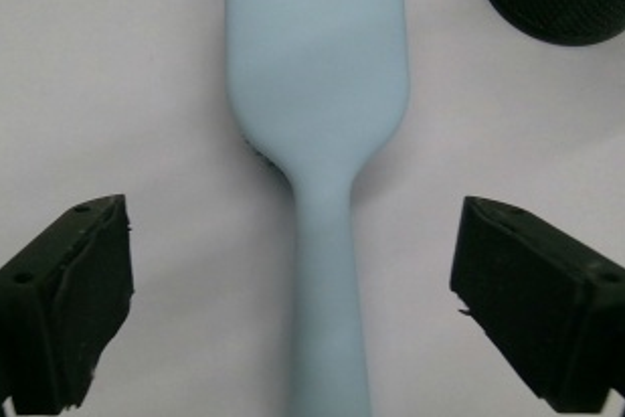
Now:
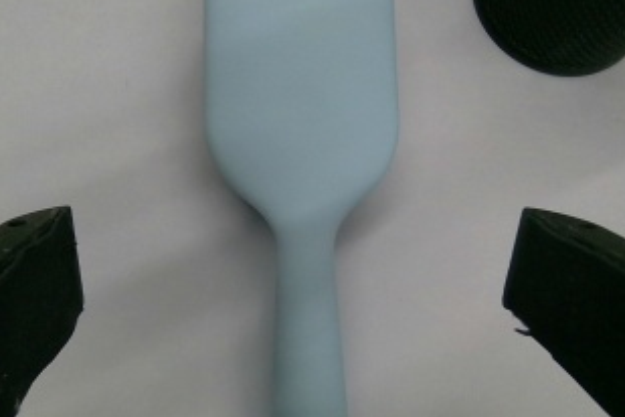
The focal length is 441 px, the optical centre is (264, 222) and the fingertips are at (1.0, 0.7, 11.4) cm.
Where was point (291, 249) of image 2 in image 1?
[308, 196]
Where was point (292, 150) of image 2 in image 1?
[307, 104]
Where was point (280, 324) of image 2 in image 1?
[298, 269]
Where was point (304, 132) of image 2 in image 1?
[319, 87]
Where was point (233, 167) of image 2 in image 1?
[252, 119]
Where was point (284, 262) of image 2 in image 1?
[301, 209]
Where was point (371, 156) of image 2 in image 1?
[383, 111]
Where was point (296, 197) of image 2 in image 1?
[311, 148]
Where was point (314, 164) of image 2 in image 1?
[329, 117]
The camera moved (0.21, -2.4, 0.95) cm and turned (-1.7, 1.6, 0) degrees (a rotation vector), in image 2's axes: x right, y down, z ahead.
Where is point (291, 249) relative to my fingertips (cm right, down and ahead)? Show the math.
In image 1: (308, 196)
Lens distortion: small
With the camera's turn undone = (308, 196) rotated by (1.7, -1.6, 0) degrees = (296, 183)
Disparity in y = 183 - 249 = -66 px
Pixels from centre = 183 - 222 = -39 px
Depth = (focal length · move down - pixels from centre · move ahead) / disparity = (441 · (-2.4) - (-39) · 0.95) / (-66) = (-1058.4 - (-37.05)) / (-66) = -1021.35 / (-66) = 15.5 cm
Right of the camera = (x - centre x) · depth / focal length = (291 - 264) · 15.5 / 441 = 0.9 cm
Down from the camera = (y - centre y) · depth / focal length = (249 - 222) · 15.5 / 441 = 0.9 cm
From the fingertips = (right, down, depth) - fingertips = (0.9, 0.9, 15.5) - (1.0, 0.7, 11.4) = (-0.1, 0.2, 4.1) cm
Between the fingers? no
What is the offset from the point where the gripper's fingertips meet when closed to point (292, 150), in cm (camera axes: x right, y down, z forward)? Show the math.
In image 1: (307, 104)
Lens distortion: small
With the camera's turn undone = (307, 104) rotated by (1.7, -1.6, 0) degrees = (295, 90)
Disparity in y = 90 - 150 = -60 px
Pixels from centre = 90 - 222 = -132 px
Depth = (focal length · move down - pixels from centre · move ahead) / disparity = (441 · (-2.4) - (-132) · 0.95) / (-60) = (-1058.4 - (-125.4)) / (-60) = -933 / (-60) = 15.6 cm
Right of the camera = (x - centre x) · depth / focal length = (292 - 264) · 15.6 / 441 = 1.0 cm
Down from the camera = (y - centre y) · depth / focal length = (150 - 222) · 15.6 / 441 = -2.5 cm
From the fingertips = (right, down, depth) - fingertips = (1.0, -2.5, 15.6) - (1.0, 0.7, 11.4) = (0.0, -3.2, 4.2) cm
Between the fingers? no
